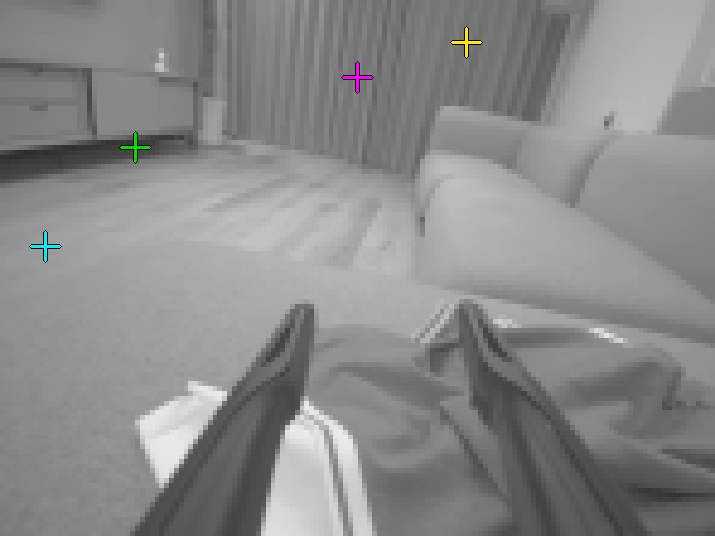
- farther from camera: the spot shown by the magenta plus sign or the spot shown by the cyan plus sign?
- The spot shown by the magenta plus sign lies farther out.
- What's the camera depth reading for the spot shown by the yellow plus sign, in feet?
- The spot shown by the yellow plus sign sits about 10.3 feet away.
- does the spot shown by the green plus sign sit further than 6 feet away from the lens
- Yes.
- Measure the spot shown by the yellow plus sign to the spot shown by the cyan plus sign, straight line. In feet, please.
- I get 11.0 feet.
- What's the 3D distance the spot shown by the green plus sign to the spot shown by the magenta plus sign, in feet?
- Around 6.5 feet.
